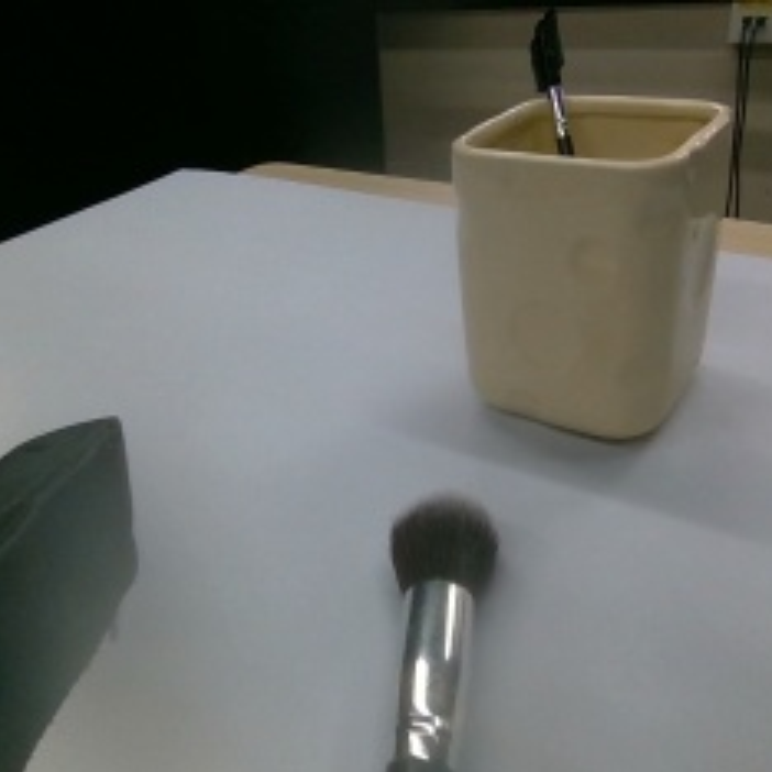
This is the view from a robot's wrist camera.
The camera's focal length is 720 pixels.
Q1. would the cup at (585, 262) be more than 40 millimetres across
(A) No (B) Yes
A1. B

Q2. What depth would a depth sensor at the camera report for the brush at (437, 635)?
(A) 191 millimetres (B) 68 millimetres (C) 114 millimetres
A2. A

Q3. What's the distance from my viewpoint to the cup at (585, 262)?
(A) 131 millimetres (B) 74 millimetres (C) 42 millimetres (D) 232 millimetres
A3. D

Q4. Now find how far the brush at (437, 635) is from the cup at (585, 262).
(A) 74 millimetres (B) 125 millimetres
A4. B

